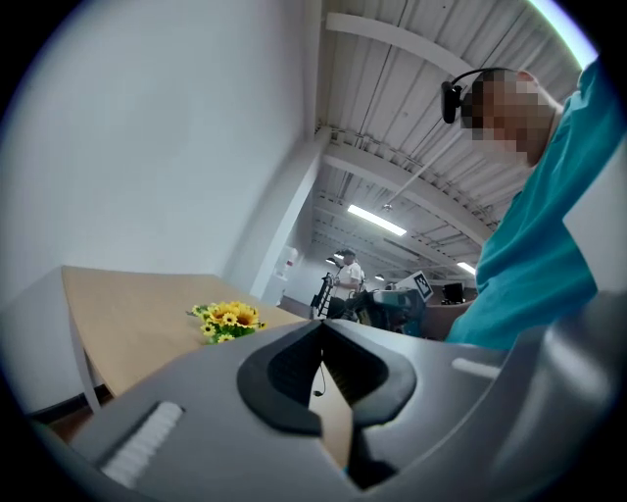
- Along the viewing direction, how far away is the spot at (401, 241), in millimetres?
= 3810
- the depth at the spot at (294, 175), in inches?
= 60.9
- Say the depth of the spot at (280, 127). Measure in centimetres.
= 103.9
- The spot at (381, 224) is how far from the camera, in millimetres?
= 2545
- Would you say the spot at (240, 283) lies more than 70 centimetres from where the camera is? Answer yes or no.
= Yes.
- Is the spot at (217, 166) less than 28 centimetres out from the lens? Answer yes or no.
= No.
